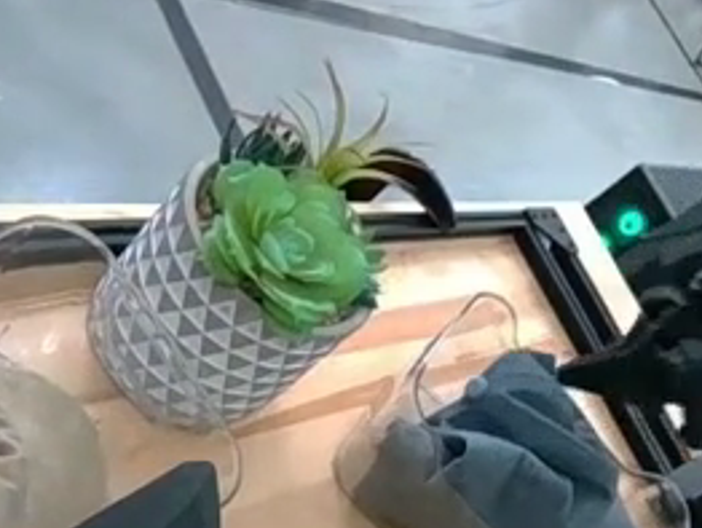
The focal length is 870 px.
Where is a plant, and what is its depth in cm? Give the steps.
Position in the image: (290, 253)
Endpoints: (206, 239), (378, 261)
Size in the image = √((378 − 206)² + (261 − 239)²) = 173 px
Physical size ≈ 9.9 cm
Distance from the camera = focal length × physical size ÷ size in the image = 870 × 9.9 ÷ 173 = 49.8 cm
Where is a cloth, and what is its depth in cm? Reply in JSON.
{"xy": [494, 475], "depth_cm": 57.3}
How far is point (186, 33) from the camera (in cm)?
208.7
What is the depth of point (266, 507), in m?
0.571
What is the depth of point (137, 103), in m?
1.863
